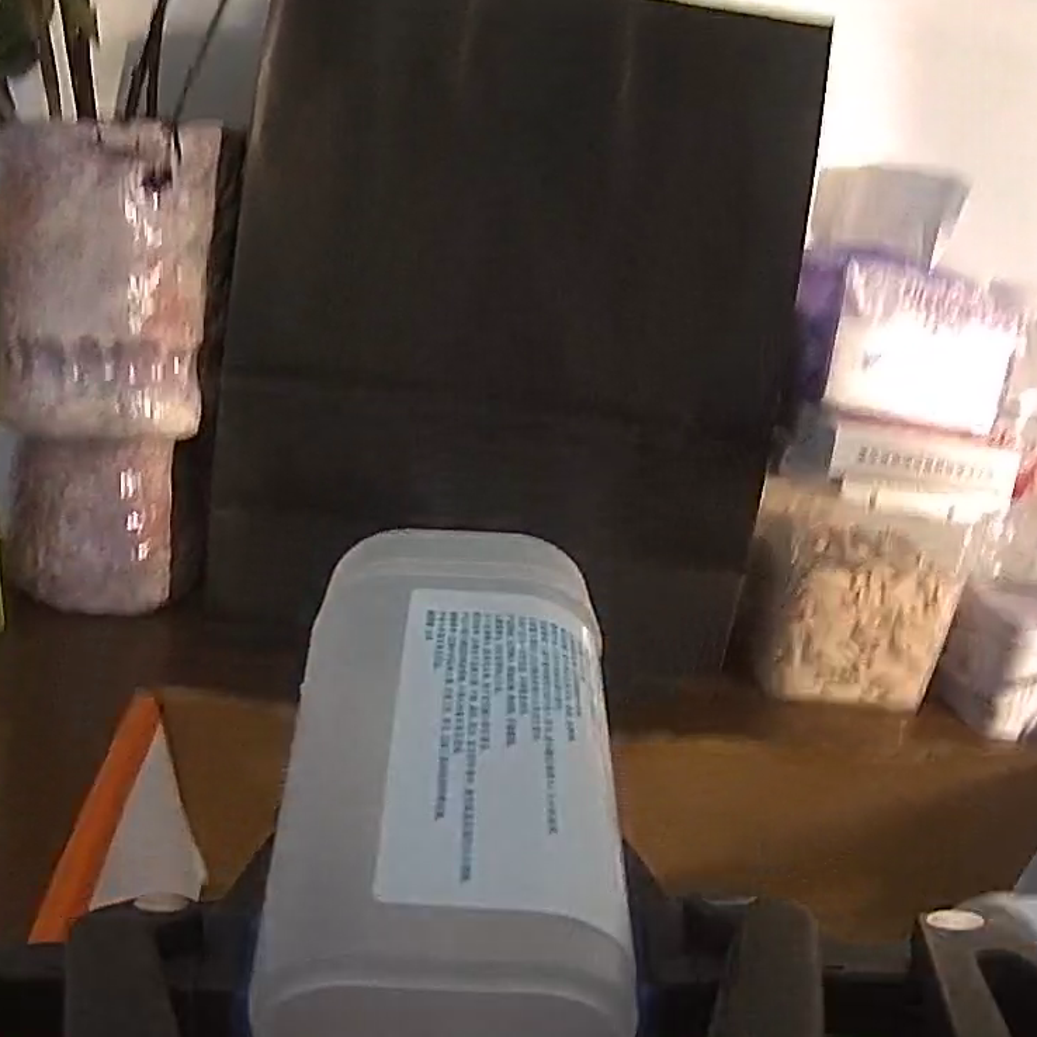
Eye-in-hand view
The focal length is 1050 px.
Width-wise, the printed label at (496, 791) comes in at 2.4cm.
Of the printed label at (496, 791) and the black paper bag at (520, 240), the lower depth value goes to the printed label.
